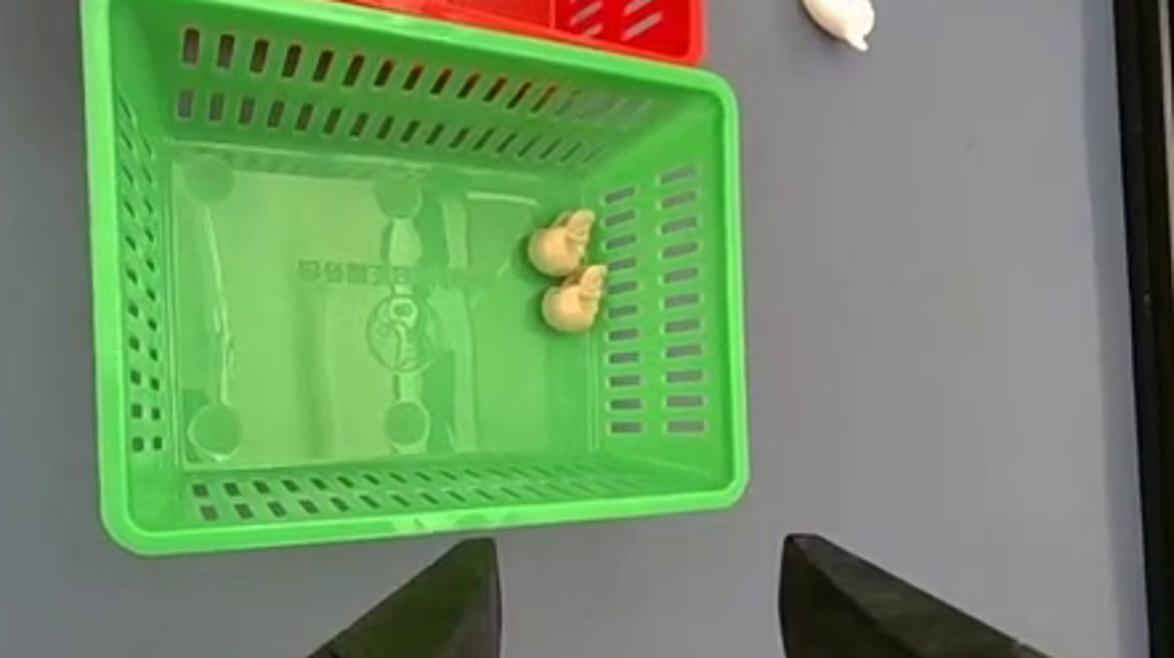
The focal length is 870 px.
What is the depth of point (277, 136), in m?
0.224
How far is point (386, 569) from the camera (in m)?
0.241
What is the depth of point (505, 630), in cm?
25.7
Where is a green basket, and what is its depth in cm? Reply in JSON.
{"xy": [343, 394], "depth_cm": 23.5}
